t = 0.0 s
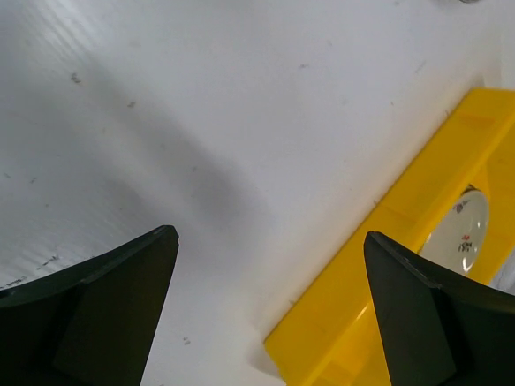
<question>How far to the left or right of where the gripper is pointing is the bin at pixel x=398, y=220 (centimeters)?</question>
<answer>The sideways correction needed to align the end effector with the bin at pixel x=398, y=220 is 10.6 cm right.</answer>
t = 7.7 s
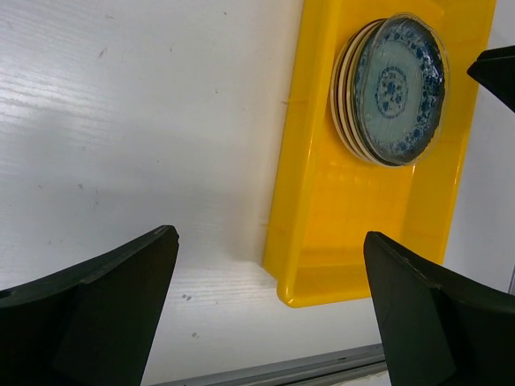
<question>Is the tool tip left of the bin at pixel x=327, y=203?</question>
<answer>yep</answer>
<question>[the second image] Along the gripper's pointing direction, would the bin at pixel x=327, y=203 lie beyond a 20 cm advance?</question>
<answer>nope</answer>
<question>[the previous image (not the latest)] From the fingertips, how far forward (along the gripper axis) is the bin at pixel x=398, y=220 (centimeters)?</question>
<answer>The along-axis distance from the fingertips to the bin at pixel x=398, y=220 works out to 9.5 cm.</answer>
